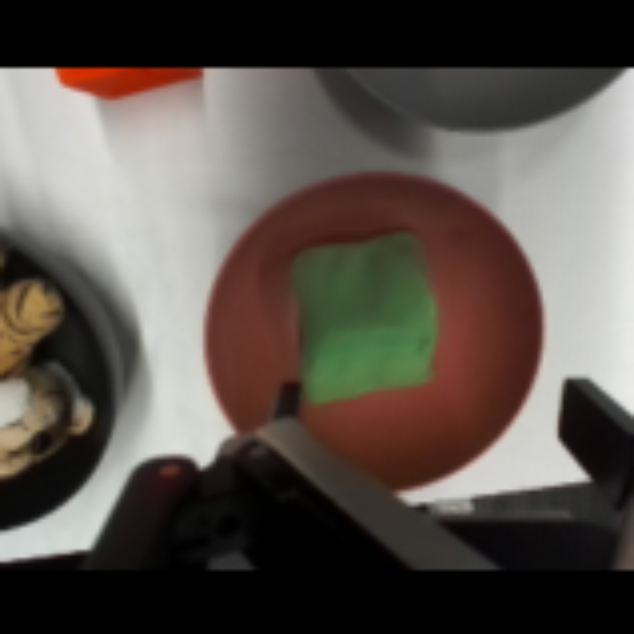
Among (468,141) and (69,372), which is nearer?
(468,141)

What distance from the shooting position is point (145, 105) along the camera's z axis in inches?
10.77

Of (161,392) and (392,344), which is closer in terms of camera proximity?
(392,344)

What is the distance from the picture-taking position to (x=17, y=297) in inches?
9.98

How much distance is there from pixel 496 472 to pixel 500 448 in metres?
0.019

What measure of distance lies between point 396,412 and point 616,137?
0.210m

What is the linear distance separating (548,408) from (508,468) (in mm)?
52

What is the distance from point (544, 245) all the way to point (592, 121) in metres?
0.074

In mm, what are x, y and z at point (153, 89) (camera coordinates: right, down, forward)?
(-89, -125, 270)

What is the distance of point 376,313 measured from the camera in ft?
0.883

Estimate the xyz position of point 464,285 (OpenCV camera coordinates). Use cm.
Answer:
(8.8, -1.9, 28.5)

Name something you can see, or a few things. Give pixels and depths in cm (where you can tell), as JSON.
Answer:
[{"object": "cube", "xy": [125, 77]}, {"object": "black bowl", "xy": [97, 301]}, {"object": "grey bowl", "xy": [468, 93], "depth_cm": 25.3}]

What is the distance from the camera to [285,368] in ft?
0.999

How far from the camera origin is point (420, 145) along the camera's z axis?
279 millimetres

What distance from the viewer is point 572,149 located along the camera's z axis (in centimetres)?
27.9

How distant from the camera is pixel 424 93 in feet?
0.821

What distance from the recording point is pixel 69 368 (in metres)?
0.309
